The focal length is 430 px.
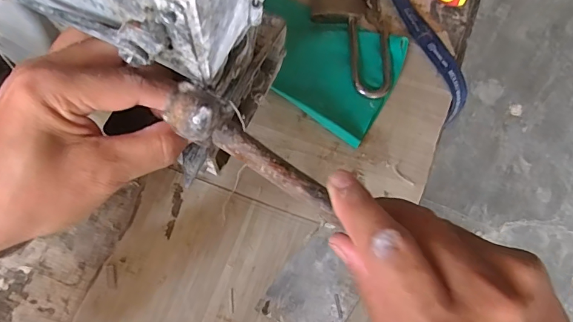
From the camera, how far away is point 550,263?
0.830 m

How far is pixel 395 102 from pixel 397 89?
0.045 feet

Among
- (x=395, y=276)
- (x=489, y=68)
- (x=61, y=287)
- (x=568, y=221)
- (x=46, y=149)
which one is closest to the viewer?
(x=395, y=276)

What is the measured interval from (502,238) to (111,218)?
76.8 centimetres

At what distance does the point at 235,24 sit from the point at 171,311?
262 mm

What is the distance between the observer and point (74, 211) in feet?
0.658

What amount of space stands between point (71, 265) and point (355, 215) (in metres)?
0.288

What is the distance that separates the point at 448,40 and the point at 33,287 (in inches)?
17.54

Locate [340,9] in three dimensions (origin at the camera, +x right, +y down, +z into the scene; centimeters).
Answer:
(5.4, -15.0, 43.2)

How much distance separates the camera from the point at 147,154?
0.212 metres

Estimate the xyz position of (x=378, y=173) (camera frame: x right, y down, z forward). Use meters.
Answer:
(0.084, 0.011, 0.391)

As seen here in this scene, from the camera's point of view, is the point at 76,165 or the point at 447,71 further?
the point at 447,71

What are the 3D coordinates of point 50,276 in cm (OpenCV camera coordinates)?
(-19.4, 9.6, 35.9)

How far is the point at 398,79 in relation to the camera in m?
0.423

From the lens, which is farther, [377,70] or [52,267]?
[377,70]

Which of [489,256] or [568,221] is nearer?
[489,256]

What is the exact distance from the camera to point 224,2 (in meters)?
0.151

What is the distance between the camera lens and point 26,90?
18.5 cm

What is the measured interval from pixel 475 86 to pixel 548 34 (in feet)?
0.724

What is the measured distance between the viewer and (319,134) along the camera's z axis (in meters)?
0.407

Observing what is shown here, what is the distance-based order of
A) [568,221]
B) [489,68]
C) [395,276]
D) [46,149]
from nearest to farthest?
[395,276]
[46,149]
[568,221]
[489,68]

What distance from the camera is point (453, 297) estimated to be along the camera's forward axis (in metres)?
0.156

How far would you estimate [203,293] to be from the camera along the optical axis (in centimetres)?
35.6
